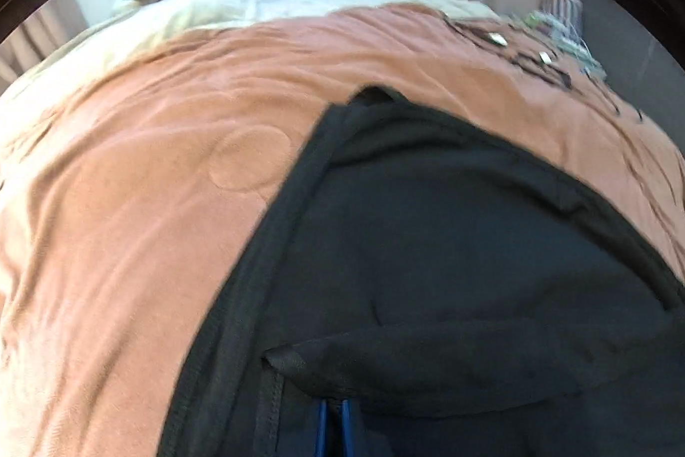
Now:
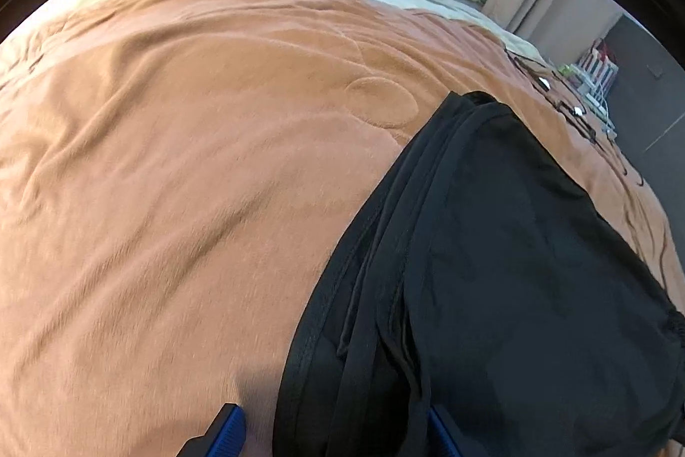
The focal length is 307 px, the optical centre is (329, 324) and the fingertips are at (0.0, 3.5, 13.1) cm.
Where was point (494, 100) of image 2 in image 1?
[389, 92]
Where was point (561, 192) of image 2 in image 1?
[494, 177]
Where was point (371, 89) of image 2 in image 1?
[235, 148]
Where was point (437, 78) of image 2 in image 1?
[317, 94]
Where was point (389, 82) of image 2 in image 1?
[255, 129]
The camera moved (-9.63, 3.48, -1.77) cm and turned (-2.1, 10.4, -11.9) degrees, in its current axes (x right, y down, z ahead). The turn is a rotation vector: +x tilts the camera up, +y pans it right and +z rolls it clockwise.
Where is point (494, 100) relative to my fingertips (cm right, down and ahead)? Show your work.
Match in image 1: (389, 92)
Lens distortion: too large to triangulate
Depth by eye ≈ 18.0 cm
Right of the camera ≈ 14.0 cm
Down from the camera ≈ -19.0 cm
Offset = (right, down, depth) - fingertips = (14.0, -19.0, 18.0) - (0.0, 3.5, 13.1) = (14.0, -22.5, 4.9) cm
Would the fingertips close on that exact spot? no
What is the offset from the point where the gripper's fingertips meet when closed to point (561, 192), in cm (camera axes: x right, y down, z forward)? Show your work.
Match in image 1: (494, 177)
Lens distortion: too large to triangulate
Depth by eye ≈ 18.3 cm
Right of the camera ≈ 19.3 cm
Down from the camera ≈ -11.0 cm
Offset = (right, down, depth) - fingertips = (19.3, -11.0, 18.3) - (0.0, 3.5, 13.1) = (19.3, -14.5, 5.2) cm
Would the fingertips close on that exact spot? no
